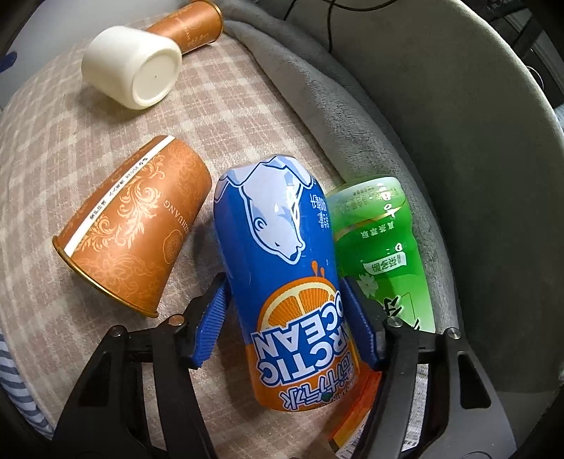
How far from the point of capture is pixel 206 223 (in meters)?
0.135

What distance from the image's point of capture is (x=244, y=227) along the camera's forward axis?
8.3cm

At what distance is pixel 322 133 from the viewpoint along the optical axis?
0.170 metres

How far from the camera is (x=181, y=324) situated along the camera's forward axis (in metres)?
0.068

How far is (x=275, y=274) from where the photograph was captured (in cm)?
7.9

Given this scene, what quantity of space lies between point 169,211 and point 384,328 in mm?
99

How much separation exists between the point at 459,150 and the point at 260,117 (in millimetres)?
171

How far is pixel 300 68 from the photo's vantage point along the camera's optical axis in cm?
16.1

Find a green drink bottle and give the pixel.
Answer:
[381, 230]

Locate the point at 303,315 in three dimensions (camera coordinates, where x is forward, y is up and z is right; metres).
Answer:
(0.075, -0.034, 0.007)

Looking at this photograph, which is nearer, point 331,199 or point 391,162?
point 331,199

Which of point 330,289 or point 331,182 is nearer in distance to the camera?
point 330,289

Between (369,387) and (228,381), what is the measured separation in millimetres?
102

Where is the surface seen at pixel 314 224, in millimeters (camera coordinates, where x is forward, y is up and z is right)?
(86, 0, 13)

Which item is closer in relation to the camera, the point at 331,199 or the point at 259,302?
the point at 259,302

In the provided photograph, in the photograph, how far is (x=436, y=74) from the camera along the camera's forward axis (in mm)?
104

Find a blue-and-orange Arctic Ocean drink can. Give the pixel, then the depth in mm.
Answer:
(282,282), 78 mm

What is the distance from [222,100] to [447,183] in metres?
0.211

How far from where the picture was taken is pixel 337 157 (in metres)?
0.168
